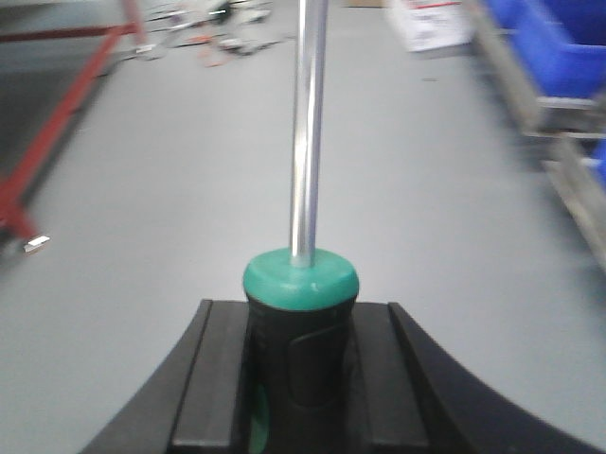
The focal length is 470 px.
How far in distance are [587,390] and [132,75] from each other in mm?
2234

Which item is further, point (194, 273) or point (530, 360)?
point (194, 273)

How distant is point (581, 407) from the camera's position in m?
1.120

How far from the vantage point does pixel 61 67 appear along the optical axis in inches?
91.91

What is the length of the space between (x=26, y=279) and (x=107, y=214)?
326mm

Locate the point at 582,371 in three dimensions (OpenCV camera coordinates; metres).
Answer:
(0.699, 0.405, 1.181)

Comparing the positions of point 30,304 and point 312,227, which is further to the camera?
point 30,304

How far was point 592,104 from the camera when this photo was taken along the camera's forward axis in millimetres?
1318

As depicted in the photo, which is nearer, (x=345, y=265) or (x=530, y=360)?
(x=345, y=265)

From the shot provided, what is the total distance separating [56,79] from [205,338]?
2.524 meters

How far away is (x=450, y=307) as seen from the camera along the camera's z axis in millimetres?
1331

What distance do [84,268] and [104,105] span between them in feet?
3.137

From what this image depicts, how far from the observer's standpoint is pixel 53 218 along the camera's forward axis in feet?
5.498

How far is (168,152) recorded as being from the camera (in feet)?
6.196

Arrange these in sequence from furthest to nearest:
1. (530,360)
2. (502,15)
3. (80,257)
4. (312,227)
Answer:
(502,15) → (80,257) → (530,360) → (312,227)

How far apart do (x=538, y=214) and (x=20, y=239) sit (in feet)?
5.700

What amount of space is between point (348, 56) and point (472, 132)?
2.647 feet

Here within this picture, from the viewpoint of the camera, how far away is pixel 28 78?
228.5cm

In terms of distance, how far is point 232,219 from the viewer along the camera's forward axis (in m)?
1.615

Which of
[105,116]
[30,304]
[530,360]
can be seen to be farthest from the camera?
[105,116]

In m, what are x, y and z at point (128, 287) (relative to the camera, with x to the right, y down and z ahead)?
(-0.534, 0.238, 1.447)

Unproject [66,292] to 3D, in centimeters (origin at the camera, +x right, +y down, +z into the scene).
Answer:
(-72.1, 25.5, 144.8)

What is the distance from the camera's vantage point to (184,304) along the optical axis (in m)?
1.392
